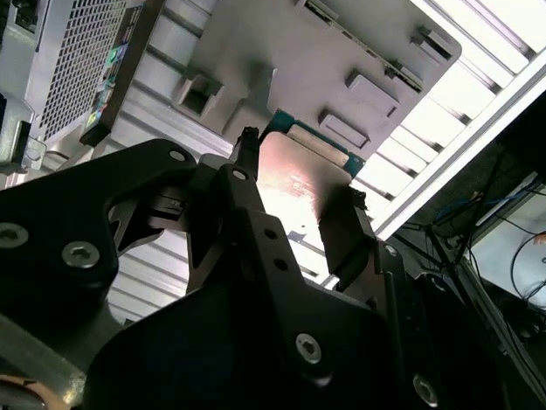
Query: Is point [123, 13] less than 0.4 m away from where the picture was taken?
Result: Yep.
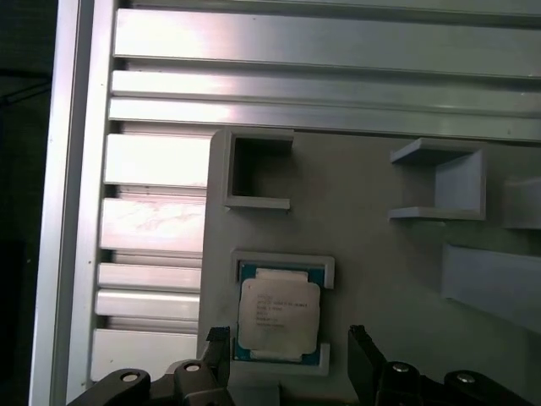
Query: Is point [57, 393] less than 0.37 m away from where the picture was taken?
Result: Yep.
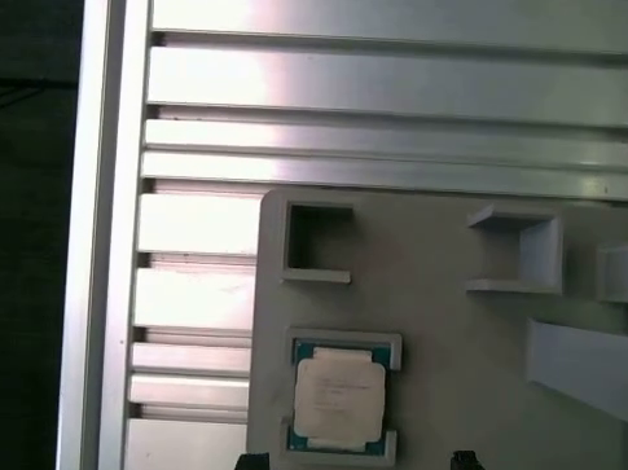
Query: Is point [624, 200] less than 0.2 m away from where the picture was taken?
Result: Nope.
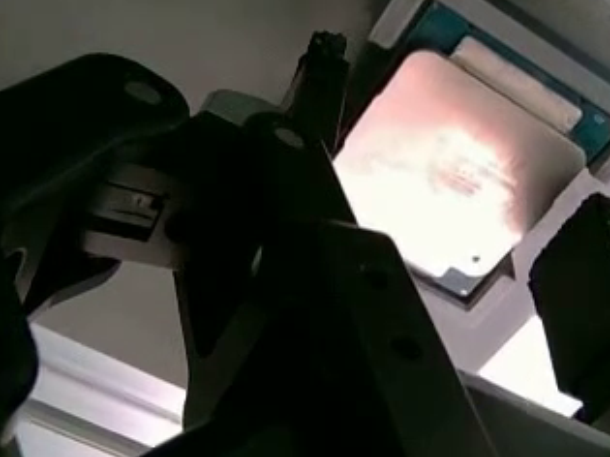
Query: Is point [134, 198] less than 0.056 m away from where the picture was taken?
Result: Nope.
